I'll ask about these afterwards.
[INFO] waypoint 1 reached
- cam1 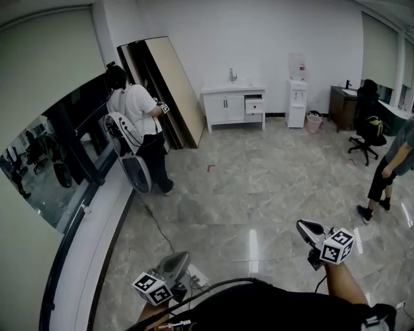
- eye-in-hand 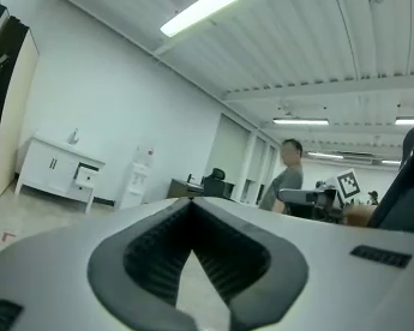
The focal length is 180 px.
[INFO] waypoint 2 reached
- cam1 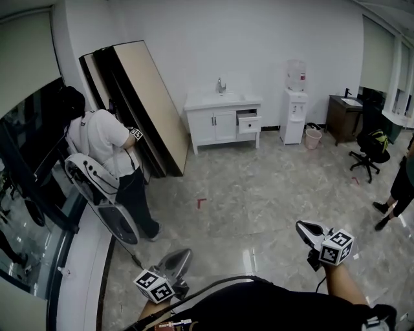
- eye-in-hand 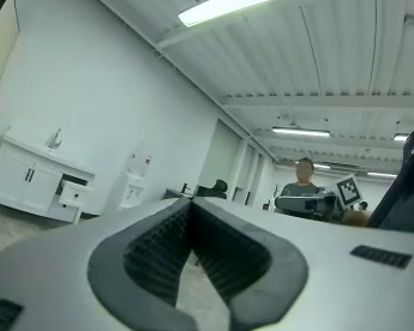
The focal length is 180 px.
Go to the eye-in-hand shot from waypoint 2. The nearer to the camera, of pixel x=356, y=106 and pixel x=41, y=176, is pixel x=41, y=176.
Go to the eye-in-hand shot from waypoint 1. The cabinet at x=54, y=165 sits 1.9 m from the camera.
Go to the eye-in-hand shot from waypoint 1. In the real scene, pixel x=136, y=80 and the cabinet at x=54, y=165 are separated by 1.9 m, point to point.
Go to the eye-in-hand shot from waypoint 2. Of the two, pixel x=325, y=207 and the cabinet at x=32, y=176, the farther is the cabinet at x=32, y=176.
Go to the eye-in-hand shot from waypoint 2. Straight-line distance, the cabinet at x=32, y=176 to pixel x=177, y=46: 2.7 m.
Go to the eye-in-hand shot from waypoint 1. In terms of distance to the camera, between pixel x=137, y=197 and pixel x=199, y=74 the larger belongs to pixel x=199, y=74.
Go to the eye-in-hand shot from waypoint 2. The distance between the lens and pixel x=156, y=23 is 2.0 m.
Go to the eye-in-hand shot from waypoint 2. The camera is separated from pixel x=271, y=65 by 2.3 m.
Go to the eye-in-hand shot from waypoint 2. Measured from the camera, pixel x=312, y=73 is 2.2 m away.
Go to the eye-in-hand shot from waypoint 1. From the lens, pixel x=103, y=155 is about 2.7 m away.
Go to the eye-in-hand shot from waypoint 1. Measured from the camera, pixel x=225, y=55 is 2.6 m away.
